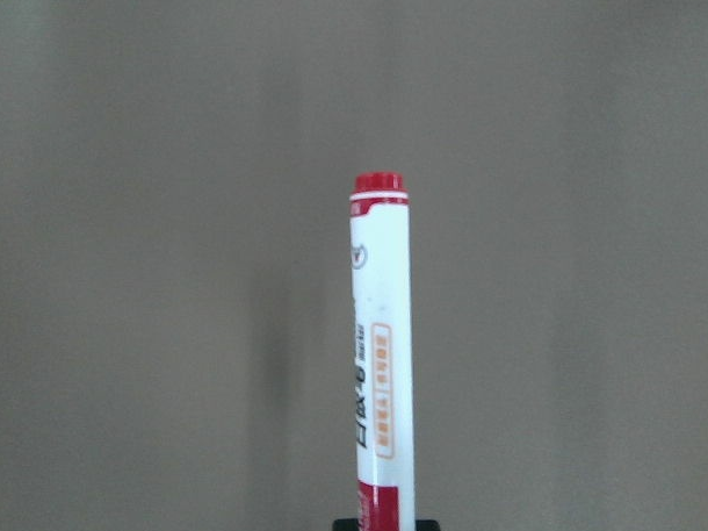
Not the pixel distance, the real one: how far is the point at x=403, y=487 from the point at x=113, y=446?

17.1 centimeters.

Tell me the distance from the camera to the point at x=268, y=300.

23.9 centimeters.

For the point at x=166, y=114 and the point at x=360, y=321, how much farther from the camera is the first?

11.1 centimeters.

